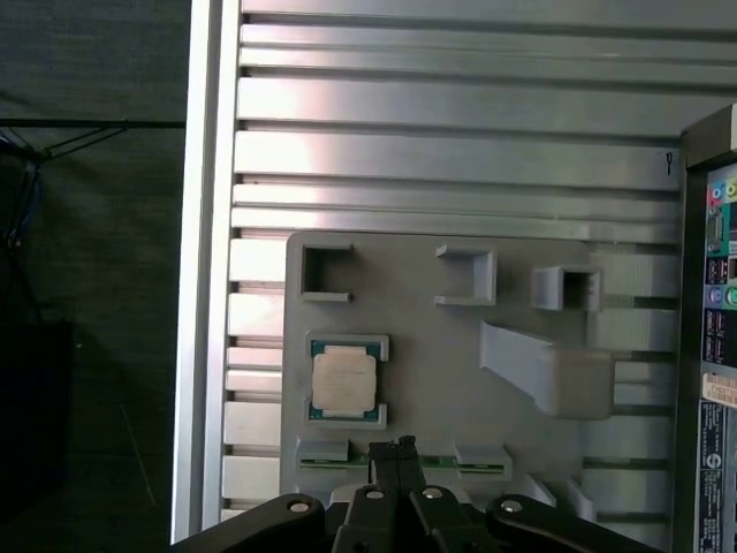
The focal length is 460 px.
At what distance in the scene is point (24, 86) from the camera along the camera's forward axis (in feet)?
3.993

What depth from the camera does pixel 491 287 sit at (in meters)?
0.289

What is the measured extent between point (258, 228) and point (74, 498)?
49.19 inches

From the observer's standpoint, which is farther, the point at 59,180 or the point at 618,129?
the point at 59,180

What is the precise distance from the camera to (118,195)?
120.9 cm

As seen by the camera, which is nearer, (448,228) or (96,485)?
(448,228)

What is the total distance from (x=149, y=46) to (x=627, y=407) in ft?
4.537

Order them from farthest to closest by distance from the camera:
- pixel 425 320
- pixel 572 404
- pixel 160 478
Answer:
1. pixel 160 478
2. pixel 425 320
3. pixel 572 404

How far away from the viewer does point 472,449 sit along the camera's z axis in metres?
0.319

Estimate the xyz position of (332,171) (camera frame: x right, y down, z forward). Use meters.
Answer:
(-0.025, -0.081, 0.336)

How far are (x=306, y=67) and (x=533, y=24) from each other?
0.172m

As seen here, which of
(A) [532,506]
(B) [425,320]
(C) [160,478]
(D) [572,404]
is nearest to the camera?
(A) [532,506]

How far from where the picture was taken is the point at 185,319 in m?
0.336

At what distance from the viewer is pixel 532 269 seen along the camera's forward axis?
1.078ft

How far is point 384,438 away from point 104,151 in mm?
1226

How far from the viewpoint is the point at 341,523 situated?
0.347 feet

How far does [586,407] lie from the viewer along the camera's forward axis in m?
0.187

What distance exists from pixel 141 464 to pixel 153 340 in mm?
327

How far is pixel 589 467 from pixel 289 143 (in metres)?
0.325

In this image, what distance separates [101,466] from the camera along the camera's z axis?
1.186 metres

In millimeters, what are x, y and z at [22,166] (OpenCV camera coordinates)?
(-878, -293, 1154)

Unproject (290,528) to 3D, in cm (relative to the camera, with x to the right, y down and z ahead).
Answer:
(-1.6, 5.3, 9.7)
